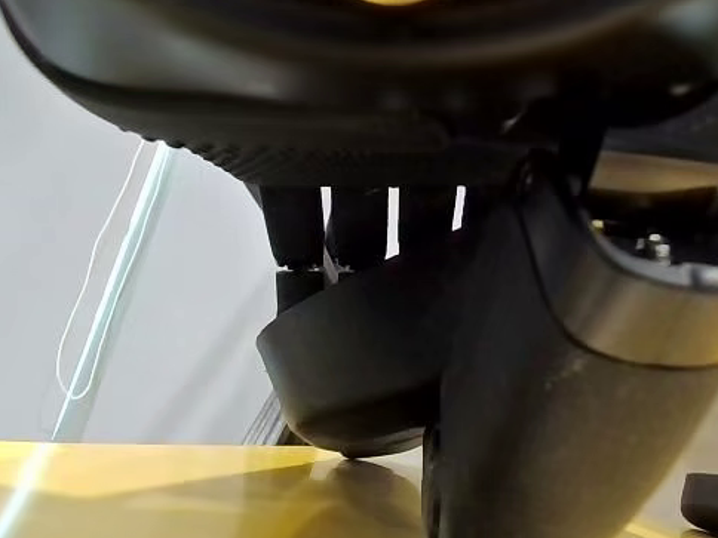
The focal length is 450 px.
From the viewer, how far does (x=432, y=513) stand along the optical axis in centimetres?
8.0

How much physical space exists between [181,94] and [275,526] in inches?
3.24

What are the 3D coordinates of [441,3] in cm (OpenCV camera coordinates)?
(0.9, -2.7, 4.6)

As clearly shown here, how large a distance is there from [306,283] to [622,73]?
0.342ft

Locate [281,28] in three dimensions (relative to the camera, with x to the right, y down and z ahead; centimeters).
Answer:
(-0.8, -2.6, 5.0)

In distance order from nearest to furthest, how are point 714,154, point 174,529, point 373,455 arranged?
1. point 714,154
2. point 174,529
3. point 373,455

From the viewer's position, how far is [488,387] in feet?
0.209

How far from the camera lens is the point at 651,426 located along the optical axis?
2.24 inches

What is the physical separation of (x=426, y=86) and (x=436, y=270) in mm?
41

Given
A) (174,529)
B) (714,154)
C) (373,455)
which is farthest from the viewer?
(373,455)

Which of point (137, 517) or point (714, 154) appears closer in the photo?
point (714, 154)

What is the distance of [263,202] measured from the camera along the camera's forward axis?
12.7 centimetres

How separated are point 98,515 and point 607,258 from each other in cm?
10.0

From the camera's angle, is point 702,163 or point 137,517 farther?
point 137,517

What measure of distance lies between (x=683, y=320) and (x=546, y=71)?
0.107 feet

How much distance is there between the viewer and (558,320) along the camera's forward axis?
5.3cm

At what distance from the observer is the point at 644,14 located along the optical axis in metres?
0.044

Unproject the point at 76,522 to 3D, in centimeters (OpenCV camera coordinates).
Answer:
(-5.2, 4.7, 8.4)

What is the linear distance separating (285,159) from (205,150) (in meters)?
0.012

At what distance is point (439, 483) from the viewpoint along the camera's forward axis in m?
0.077

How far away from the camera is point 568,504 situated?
0.215ft

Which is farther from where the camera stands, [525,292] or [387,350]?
[387,350]

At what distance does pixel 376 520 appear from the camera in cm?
10.3
